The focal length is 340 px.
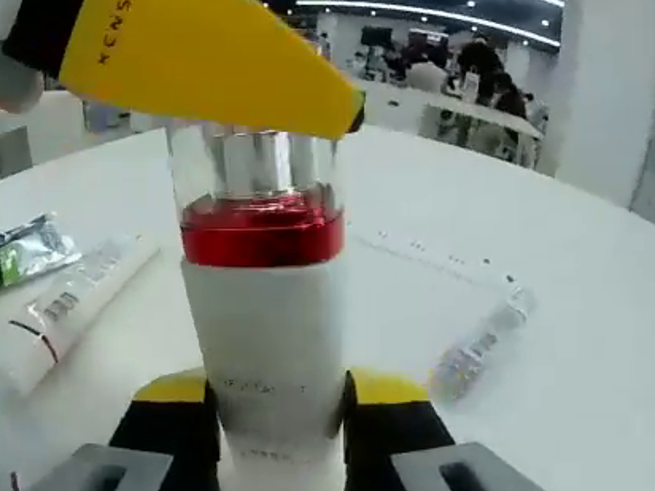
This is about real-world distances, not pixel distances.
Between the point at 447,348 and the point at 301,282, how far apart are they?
0.191 meters

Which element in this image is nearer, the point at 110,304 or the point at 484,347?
the point at 484,347

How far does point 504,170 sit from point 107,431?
818mm

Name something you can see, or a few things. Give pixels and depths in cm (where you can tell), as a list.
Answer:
- white table (593,393)
- white tube (77,305): 16.8 cm
- green sachet (5,258): 21.3 cm
- white skincare bottle (263,313): 7.6 cm

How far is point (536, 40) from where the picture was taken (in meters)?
3.613

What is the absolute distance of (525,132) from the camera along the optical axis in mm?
1872

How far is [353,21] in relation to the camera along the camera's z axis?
4.402 meters

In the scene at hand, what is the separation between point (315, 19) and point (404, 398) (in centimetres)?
568.2

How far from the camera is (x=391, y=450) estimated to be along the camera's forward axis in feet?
0.223

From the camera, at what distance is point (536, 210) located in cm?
50.5

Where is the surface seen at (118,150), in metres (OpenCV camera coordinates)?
(-0.382, -0.175, 0.516)

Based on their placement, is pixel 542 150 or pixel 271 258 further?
pixel 542 150

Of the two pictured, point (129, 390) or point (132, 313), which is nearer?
point (129, 390)

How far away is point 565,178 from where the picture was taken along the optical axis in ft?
6.204

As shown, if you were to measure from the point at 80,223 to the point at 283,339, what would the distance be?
33.9 cm

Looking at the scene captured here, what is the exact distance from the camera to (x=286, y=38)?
0.129ft

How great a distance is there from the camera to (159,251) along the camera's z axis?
278 millimetres

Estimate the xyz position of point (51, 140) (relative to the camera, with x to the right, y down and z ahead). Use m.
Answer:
(-1.579, -0.599, 1.392)
